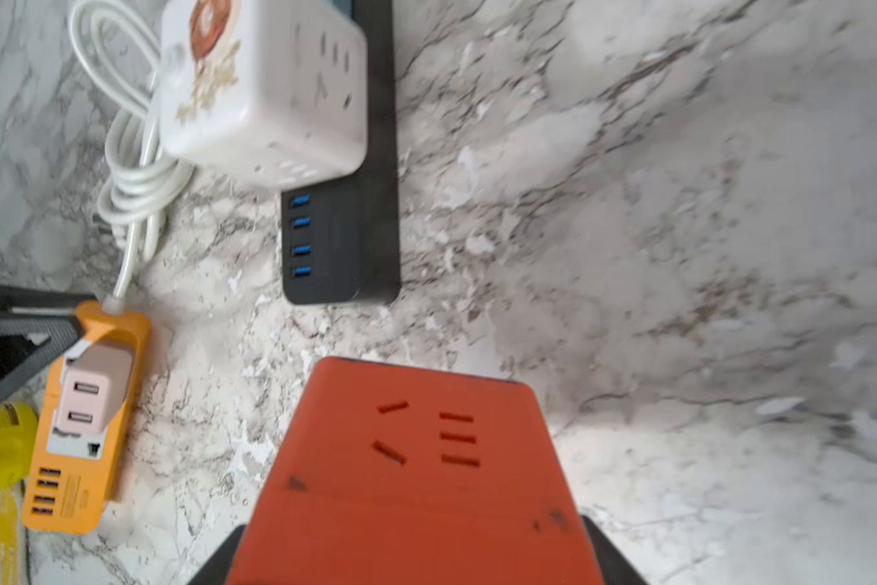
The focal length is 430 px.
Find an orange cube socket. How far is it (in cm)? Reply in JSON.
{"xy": [417, 573], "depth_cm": 6.6}
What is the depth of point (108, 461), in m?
0.32
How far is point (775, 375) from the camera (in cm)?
13.7
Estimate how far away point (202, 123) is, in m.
0.14
